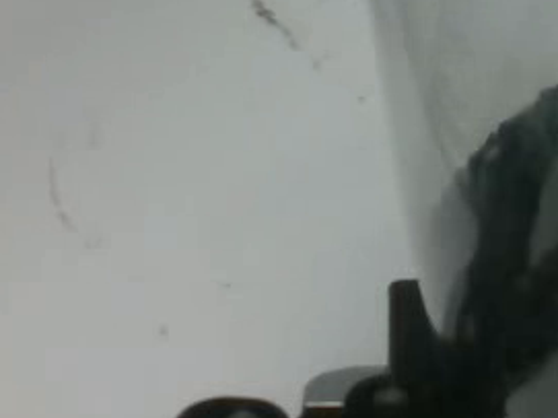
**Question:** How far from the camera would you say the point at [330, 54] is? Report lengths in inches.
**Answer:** I'd estimate 19.1 in.

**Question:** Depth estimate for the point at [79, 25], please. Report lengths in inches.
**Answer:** Maybe 22.9 in.

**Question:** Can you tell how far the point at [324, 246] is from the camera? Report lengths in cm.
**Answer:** 44.6 cm from the camera.

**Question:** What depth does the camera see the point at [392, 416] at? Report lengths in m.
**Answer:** 0.134 m or so.

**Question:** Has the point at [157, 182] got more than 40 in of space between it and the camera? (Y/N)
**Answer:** N

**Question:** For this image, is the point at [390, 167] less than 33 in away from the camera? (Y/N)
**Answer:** Y

